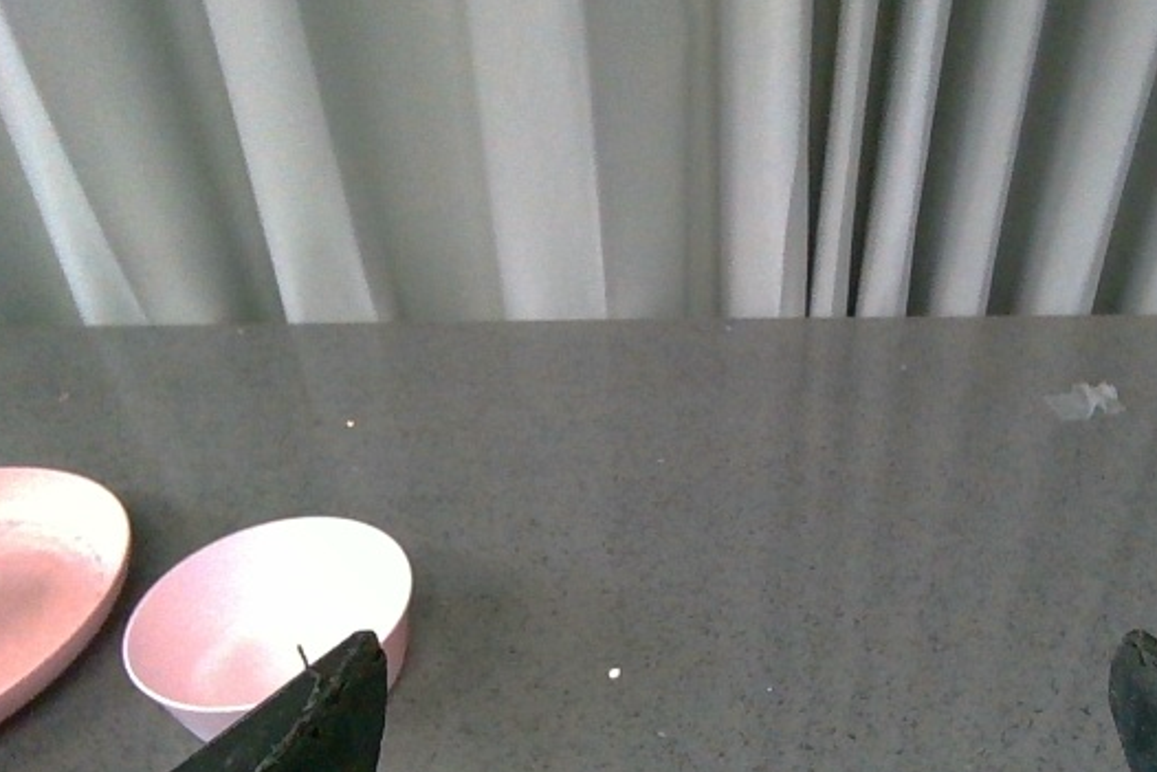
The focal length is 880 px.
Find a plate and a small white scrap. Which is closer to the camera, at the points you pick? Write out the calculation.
Plate: at (47, 526), depth ~ 49.1 cm
Small white scrap: at (1083, 399), depth ~ 63.4 cm
Compare the depths: 49.1 < 63.4
Closer to the camera: plate
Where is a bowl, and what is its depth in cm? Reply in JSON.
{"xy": [251, 608], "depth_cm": 42.8}
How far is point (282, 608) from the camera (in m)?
0.433
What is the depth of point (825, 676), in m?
0.407
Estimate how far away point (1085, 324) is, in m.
0.750
